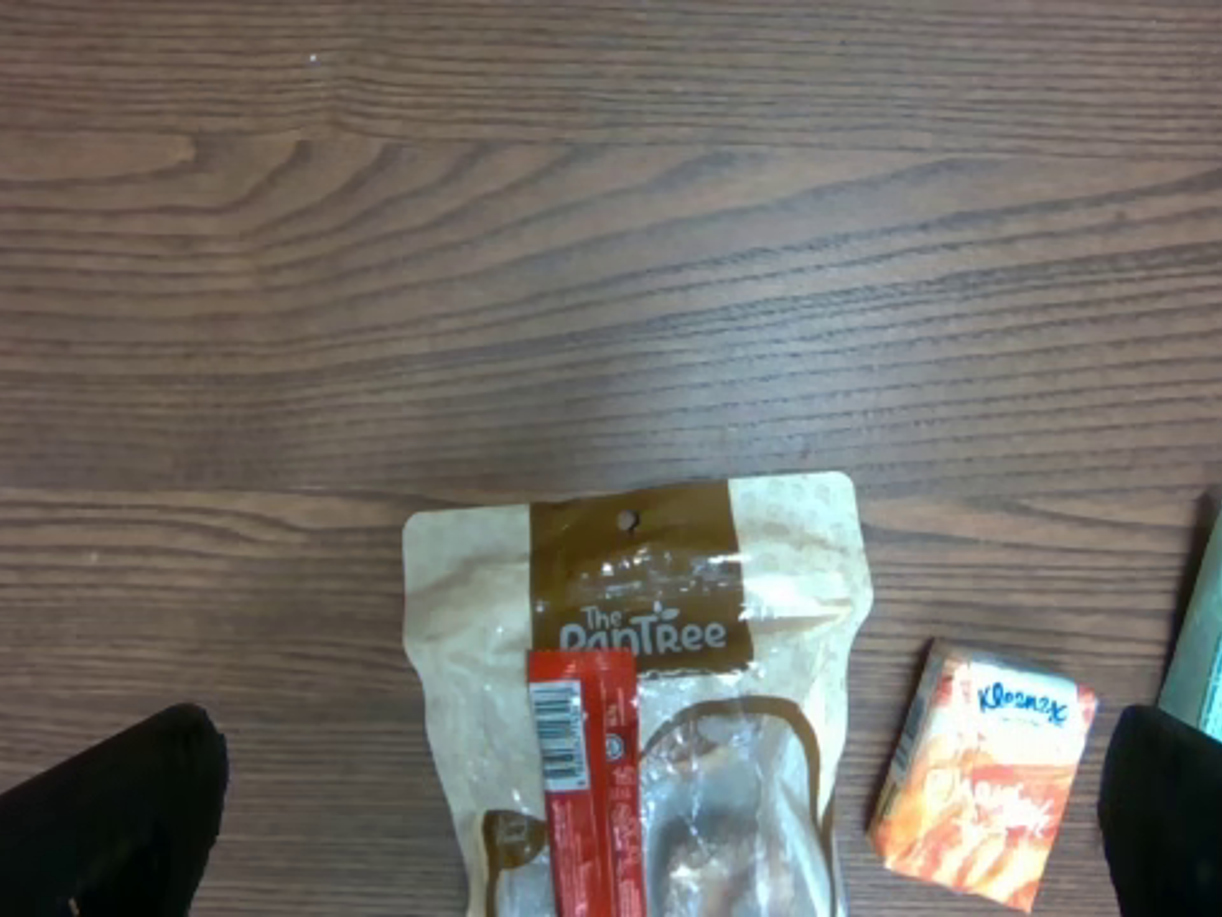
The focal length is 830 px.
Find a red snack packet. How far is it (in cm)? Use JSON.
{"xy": [581, 683], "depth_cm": 25.3}
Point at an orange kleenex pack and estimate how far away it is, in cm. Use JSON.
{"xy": [999, 717], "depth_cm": 26.4}
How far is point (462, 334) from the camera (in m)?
0.286
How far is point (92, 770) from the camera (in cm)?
7.5
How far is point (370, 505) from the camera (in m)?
0.285
